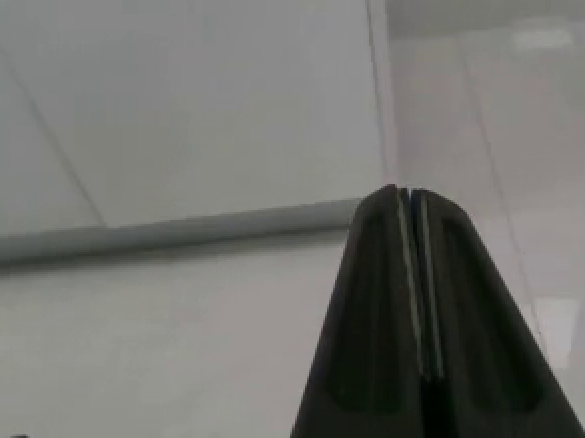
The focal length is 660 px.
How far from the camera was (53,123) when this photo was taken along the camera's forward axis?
783 mm

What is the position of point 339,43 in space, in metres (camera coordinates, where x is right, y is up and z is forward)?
(0.050, 0.181, 0.680)

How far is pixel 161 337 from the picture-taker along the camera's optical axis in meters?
0.883

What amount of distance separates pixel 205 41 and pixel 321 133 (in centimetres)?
16.6

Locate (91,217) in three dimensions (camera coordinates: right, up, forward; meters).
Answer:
(-0.260, 0.002, 0.894)

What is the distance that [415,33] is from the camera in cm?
127.7

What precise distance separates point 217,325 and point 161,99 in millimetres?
306

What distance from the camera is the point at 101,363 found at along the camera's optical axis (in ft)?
2.868

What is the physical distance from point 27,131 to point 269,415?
434mm

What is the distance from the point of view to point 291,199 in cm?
84.8

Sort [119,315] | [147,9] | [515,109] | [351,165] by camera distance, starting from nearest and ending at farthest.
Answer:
[147,9], [351,165], [119,315], [515,109]

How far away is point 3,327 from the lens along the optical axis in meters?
0.950

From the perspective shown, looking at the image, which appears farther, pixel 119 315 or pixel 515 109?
pixel 515 109

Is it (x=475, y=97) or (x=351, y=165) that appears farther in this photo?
(x=475, y=97)

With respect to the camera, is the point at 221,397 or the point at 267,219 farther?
the point at 267,219

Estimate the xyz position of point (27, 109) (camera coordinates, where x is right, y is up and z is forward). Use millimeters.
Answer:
(-293, 122, 771)

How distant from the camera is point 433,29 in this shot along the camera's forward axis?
1276 millimetres

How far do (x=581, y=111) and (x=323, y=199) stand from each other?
51.3 centimetres

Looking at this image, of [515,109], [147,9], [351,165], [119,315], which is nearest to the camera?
[147,9]

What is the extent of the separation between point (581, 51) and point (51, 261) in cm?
96.9

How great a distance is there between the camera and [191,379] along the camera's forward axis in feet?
2.726

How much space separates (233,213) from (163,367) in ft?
0.704

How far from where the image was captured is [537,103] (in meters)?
1.082
